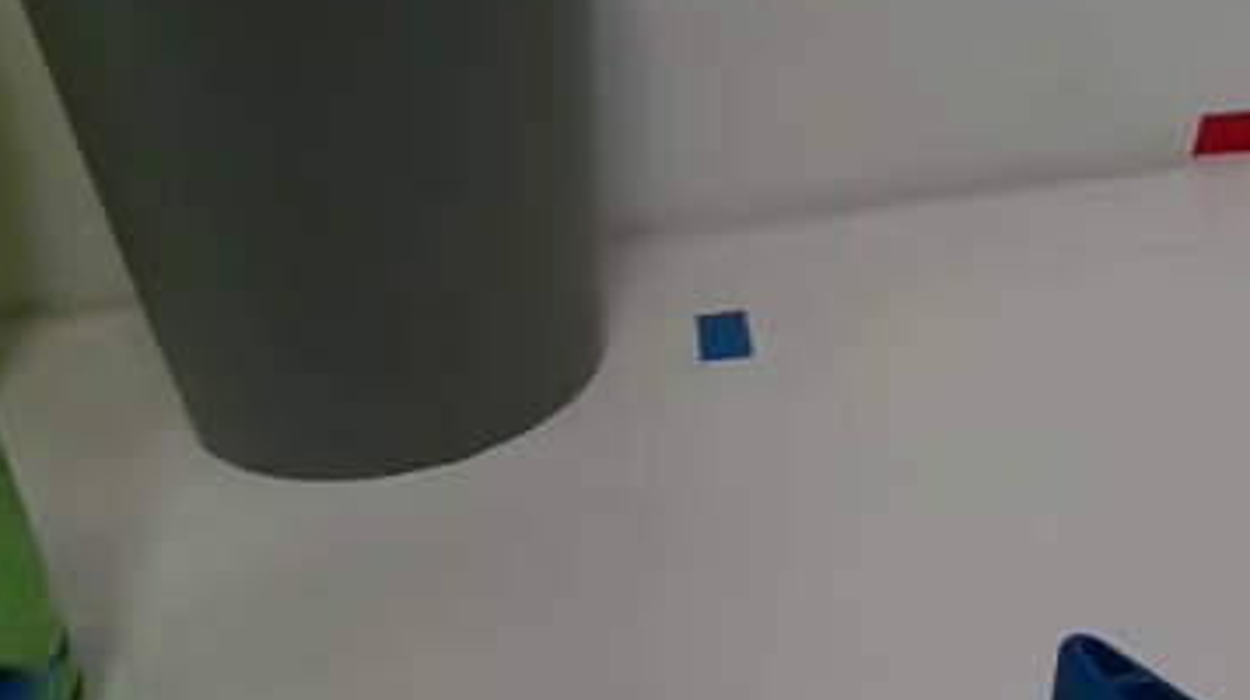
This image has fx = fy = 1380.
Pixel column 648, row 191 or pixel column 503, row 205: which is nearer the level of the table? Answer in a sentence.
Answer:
It's pixel column 648, row 191.
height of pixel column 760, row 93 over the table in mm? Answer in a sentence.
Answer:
Its height is 57 millimeters.
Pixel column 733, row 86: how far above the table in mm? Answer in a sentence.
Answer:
It's 62 millimeters up.
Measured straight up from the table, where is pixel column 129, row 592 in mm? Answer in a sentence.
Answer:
Its height is 0 millimeters.
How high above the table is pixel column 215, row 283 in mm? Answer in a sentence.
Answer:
It's 75 millimeters up.
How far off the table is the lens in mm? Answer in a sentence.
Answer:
The camera is at 232 millimeters.
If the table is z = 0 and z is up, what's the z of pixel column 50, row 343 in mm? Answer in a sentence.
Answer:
It's 0 millimeters up.
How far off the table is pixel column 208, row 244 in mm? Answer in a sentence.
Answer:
Its height is 89 millimeters.
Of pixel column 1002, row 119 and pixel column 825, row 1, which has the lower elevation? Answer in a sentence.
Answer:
Pixel column 1002, row 119 is lower.
